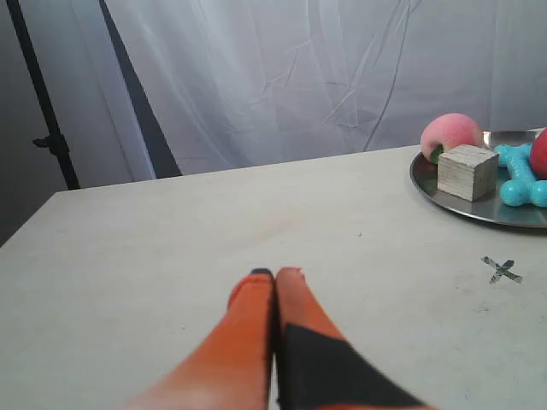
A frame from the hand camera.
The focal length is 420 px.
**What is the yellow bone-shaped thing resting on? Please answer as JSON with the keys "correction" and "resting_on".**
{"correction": "The bone-shaped thing is blue, not yellow.", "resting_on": "a round metal tray"}

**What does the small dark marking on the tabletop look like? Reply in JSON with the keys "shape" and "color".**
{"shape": "X", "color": "black"}

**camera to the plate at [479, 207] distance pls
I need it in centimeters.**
50.6 centimetres

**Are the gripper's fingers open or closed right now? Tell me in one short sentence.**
The gripper looks closed, with its fingers together.

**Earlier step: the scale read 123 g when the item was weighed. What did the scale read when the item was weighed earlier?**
123 g

